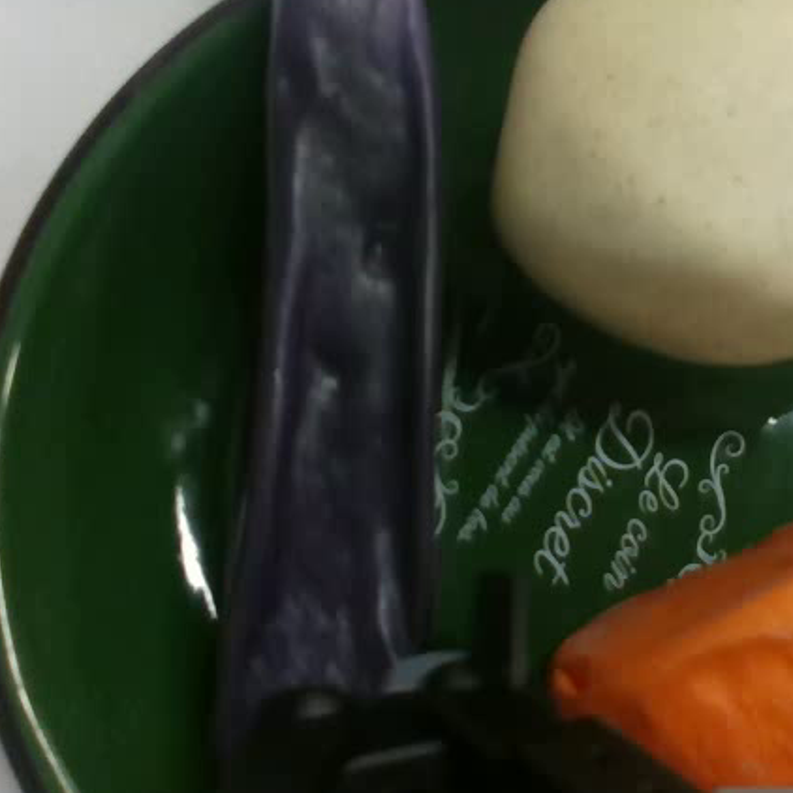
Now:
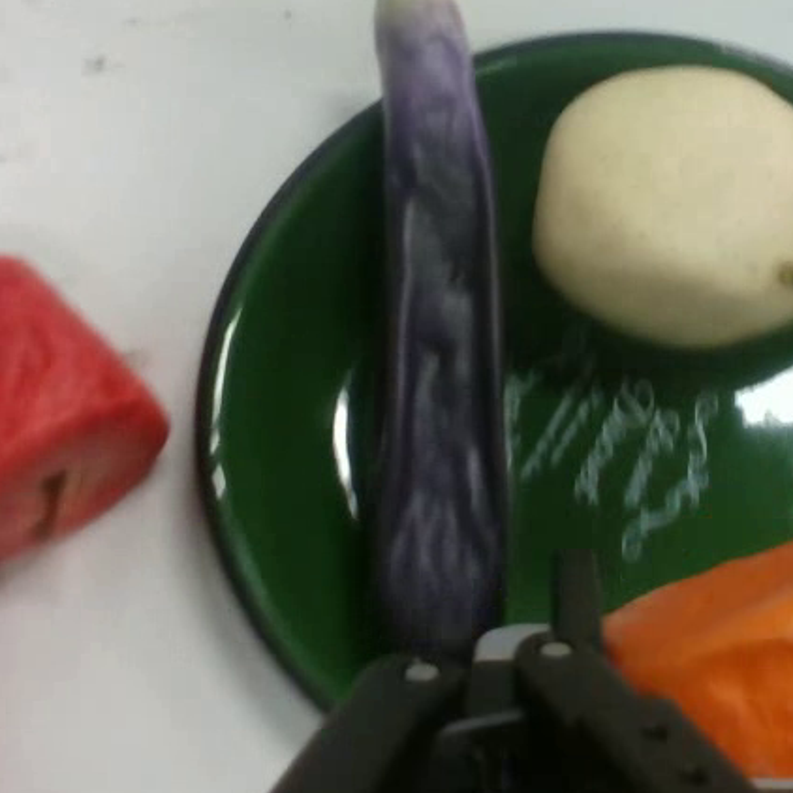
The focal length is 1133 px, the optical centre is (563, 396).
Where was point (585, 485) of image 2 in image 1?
[550, 556]
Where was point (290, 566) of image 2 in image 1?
[99, 673]
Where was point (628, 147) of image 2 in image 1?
[648, 62]
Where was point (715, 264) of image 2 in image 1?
[771, 253]
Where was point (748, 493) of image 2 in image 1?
hidden
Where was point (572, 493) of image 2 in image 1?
[531, 565]
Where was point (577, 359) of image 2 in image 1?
[548, 370]
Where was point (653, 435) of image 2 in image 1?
[649, 487]
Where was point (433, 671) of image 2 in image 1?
on the gripper
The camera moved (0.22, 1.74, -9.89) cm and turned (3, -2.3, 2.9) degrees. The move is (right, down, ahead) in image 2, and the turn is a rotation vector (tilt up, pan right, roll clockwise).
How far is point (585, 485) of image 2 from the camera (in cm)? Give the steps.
Same point in image 1: (550, 556)
Lens distortion: small
Without the rotation = (550, 556) rotated by (-3, 2.3, -2.9) degrees = (605, 616)
Disparity in y = 616 − 485 = 131 px
Pixels from centre = 616 − 396 = 220 px
Depth = (focal length × move down − pixels from centre × move ahead) ÷ disparity = (1133 × 1.74 − 220 × (-9.89)) ÷ 131 = (1971.42 − (-2175.8)) ÷ 131 = 4147.22 ÷ 131 = 31.7 cm
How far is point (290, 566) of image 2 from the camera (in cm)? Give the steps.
Same point in image 1: (99, 673)
Lens distortion: small
Without the rotation = (99, 673) rotated by (-3, 2.3, -2.9) degrees = (161, 754)
Disparity in y = 754 − 566 = 188 px
Pixels from centre = 754 − 396 = 358 px
Depth = (focal length × move down − pixels from centre × move ahead) ÷ disparity = (1133 × 1.74 − 358 × (-9.89)) ÷ 188 = (1971.42 − (-3540.62)) ÷ 188 = 5512.04 ÷ 188 = 29.3 cm
